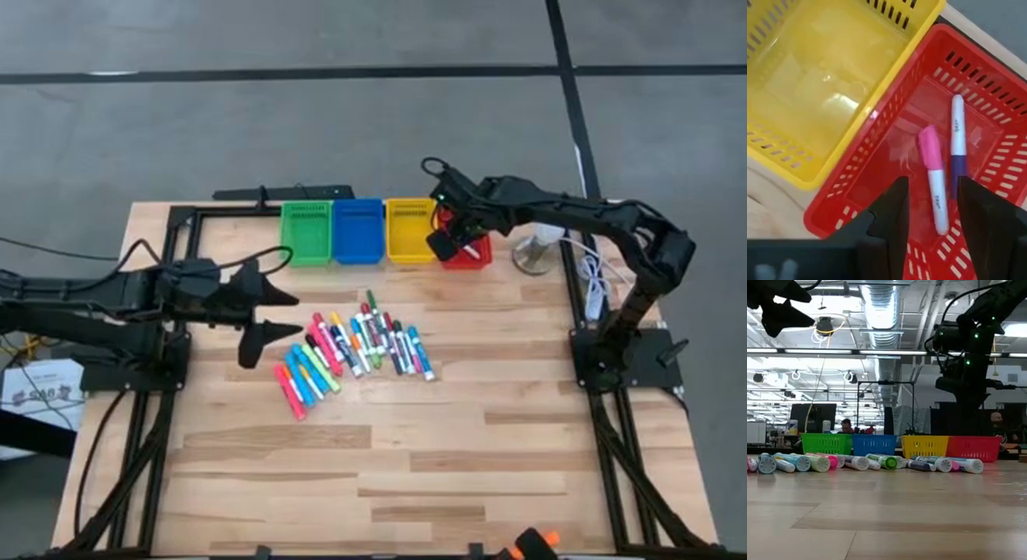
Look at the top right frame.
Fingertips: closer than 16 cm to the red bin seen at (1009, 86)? yep
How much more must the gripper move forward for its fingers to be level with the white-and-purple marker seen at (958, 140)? Something like 98 mm.
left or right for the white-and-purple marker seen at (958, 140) Pretty sure it's right.
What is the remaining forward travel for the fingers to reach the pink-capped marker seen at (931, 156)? Roughly 92 mm.
